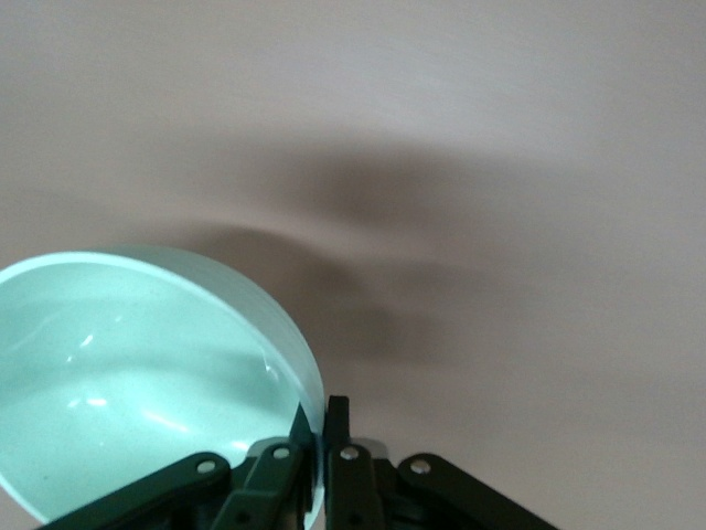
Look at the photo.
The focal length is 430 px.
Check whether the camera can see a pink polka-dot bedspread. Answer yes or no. no
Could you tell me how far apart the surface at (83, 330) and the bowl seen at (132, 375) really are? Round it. 3 cm
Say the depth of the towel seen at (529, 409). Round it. not in view
